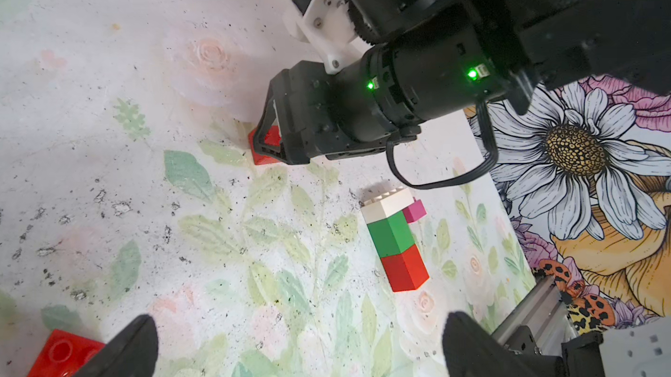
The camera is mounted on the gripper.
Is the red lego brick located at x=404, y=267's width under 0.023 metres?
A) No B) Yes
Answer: A) No
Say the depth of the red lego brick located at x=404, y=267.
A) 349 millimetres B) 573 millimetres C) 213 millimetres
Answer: A) 349 millimetres
